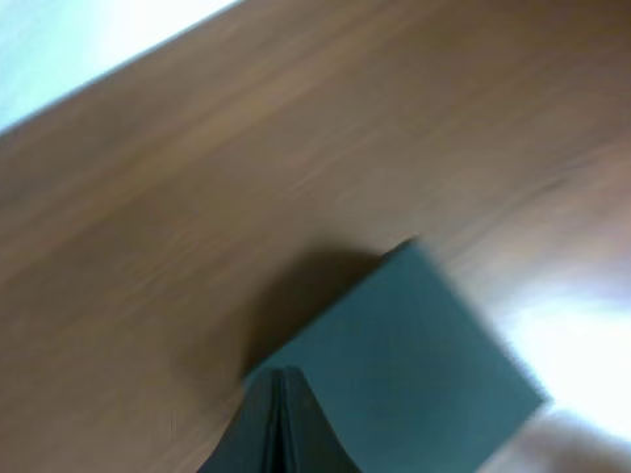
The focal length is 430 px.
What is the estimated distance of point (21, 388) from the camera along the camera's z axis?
39.2cm

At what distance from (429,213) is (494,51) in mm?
253

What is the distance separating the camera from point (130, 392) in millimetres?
408

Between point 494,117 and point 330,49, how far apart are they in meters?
0.225

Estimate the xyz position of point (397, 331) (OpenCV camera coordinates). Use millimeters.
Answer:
(71, 84, 380)

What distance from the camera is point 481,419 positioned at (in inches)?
14.69

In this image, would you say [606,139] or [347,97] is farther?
[606,139]

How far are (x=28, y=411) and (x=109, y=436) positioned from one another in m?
0.082

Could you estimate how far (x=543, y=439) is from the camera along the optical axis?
0.465 metres

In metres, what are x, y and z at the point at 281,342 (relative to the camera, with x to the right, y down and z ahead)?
(-0.035, 0.110, 0.443)

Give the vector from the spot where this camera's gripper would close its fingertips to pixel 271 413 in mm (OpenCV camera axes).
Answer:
(1, -4, -24)

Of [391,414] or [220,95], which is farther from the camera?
[220,95]

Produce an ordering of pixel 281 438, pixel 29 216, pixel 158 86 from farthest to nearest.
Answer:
pixel 158 86 > pixel 29 216 > pixel 281 438

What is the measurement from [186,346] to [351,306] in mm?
178

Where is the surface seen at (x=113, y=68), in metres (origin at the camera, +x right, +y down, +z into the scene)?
(-0.241, -0.201, 0.492)

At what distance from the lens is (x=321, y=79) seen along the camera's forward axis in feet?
1.737

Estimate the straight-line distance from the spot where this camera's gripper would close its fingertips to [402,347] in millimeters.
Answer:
301

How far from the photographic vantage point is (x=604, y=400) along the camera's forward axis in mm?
487

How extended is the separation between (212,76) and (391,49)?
23.2 centimetres

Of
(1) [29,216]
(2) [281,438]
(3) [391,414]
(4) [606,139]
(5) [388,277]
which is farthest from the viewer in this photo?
(4) [606,139]

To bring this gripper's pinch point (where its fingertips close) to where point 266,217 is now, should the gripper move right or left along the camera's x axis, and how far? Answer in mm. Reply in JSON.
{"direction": "left", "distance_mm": 48}

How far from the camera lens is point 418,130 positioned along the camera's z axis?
0.532 meters

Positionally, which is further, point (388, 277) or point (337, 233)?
point (337, 233)

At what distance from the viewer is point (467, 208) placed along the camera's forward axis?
20.33 inches

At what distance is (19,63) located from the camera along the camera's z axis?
0.409 metres

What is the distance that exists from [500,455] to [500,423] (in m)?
0.108

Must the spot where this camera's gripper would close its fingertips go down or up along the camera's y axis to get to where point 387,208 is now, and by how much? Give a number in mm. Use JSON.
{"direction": "up", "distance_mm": 67}
